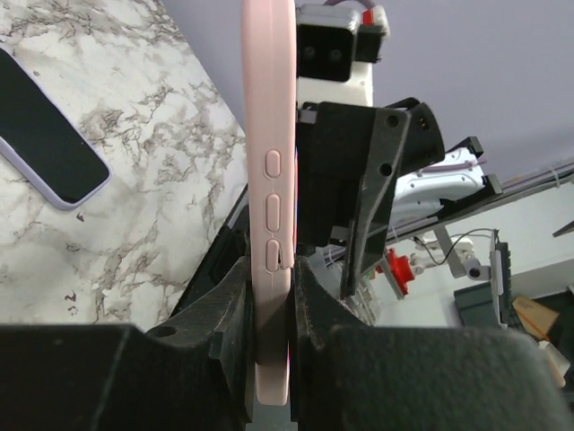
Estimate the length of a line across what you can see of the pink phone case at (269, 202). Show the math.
Actual size ≈ 1.2 cm
Opposite edges: (249, 202), (295, 202)
Size in pixels = 295 - 249 = 46 px
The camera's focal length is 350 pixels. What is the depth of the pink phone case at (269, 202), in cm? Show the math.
Distance from the camera = focal length × actual size / size in pixels = 350 × 1.2 / 46 = 9.1 cm
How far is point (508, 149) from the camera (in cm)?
72.2
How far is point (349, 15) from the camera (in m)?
0.220
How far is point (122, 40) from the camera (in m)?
0.495
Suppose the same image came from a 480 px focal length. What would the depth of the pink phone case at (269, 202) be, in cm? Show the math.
Distance from the camera = focal length × actual size / size in pixels = 480 × 1.2 / 46 = 12.5 cm
